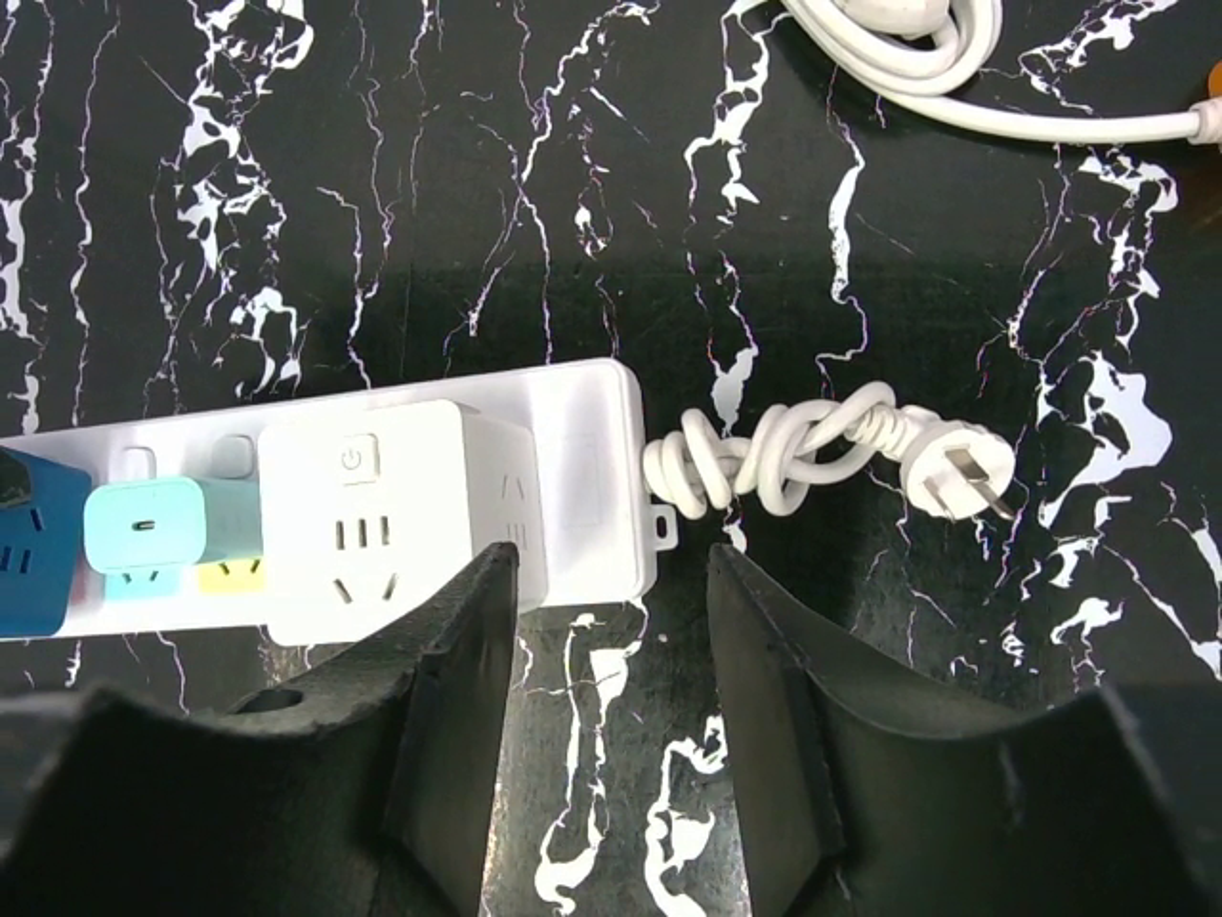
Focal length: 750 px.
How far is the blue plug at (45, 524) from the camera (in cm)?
26.3
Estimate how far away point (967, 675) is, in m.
0.242
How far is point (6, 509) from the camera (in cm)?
24.1
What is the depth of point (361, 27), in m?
0.301
